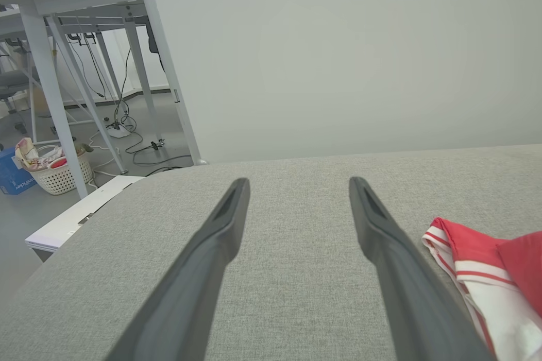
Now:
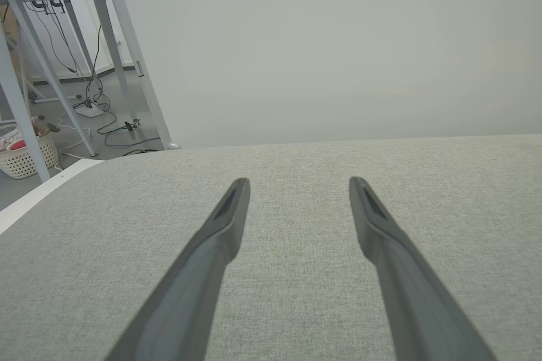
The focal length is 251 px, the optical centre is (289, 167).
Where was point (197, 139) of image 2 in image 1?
[223, 156]
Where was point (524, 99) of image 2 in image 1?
[521, 112]
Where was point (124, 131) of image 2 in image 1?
[150, 150]
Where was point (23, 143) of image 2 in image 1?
[64, 161]
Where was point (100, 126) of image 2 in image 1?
[127, 146]
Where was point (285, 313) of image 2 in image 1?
[315, 280]
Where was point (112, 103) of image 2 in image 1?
[137, 125]
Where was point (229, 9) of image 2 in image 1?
[254, 45]
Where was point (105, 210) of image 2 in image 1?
[163, 212]
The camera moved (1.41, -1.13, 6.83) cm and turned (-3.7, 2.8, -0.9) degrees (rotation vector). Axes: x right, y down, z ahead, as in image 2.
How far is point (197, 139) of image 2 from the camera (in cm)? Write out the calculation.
Match in image 1: (223, 156)
Lens distortion: small
Corrected for the turn = (223, 156) rotated by (3.7, -2.8, 0.9) degrees = (210, 138)
Shift in x = 210 - 197 = 13 px
Pixels from centre = 210 - 289 = -79 px
Depth = (focal length · move right - pixels from centre · move ahead) / shift = (251 · 1.41 - (-79) · 6.83) / 13 = (353.91 - (-539.57)) / 13 = 893.48 / 13 = 68.7 cm
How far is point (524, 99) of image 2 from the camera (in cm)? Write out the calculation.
Match in image 1: (521, 112)
Lens distortion: too large to triangulate
Depth ≈ 55.1 cm
